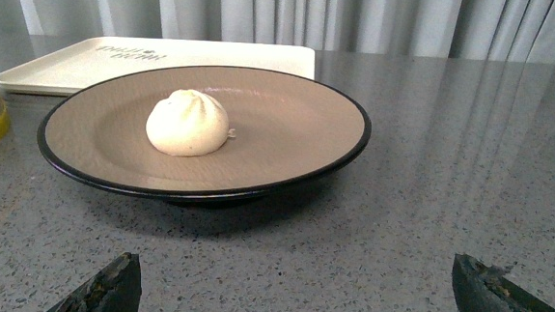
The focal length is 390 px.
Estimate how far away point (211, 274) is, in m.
0.20
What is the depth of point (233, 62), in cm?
57.6
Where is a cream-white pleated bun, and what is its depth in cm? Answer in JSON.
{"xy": [186, 125], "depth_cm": 25.1}
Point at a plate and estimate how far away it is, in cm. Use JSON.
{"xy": [300, 129], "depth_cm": 29.6}
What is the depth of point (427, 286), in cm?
19.8
